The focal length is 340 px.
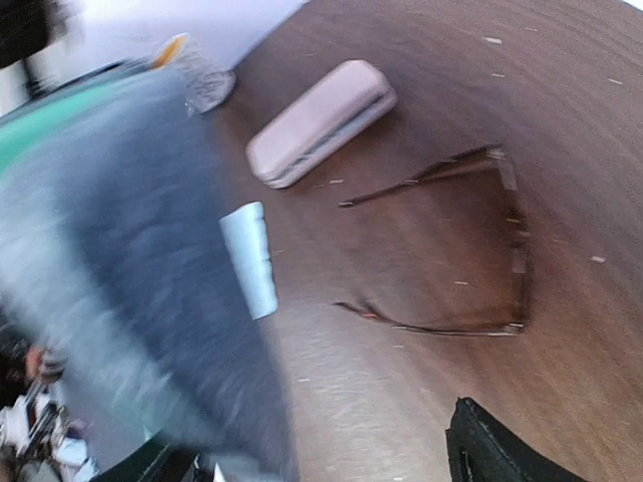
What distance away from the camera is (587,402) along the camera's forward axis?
6.80 inches

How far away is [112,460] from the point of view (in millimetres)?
395

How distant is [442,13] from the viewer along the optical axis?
0.345 m

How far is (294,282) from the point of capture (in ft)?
1.079

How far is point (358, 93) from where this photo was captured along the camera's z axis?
0.315m

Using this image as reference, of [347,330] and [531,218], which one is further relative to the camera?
[347,330]

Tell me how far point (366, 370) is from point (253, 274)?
16.0 centimetres

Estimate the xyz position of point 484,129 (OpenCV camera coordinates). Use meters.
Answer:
(0.144, -0.100, 0.277)

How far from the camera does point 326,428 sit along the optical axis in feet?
0.872

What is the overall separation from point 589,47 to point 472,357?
32.7 centimetres

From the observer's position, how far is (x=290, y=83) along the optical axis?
436 mm

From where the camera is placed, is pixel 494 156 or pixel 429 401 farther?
pixel 494 156

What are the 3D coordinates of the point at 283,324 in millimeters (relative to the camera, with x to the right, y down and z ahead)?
(-41, 83, 321)

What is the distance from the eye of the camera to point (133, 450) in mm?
374

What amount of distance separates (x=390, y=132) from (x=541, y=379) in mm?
262

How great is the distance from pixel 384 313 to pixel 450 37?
0.313m

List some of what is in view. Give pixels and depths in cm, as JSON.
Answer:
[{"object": "desk", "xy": [563, 121], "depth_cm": 24.0}]

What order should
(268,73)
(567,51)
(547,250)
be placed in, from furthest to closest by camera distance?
1. (268,73)
2. (567,51)
3. (547,250)
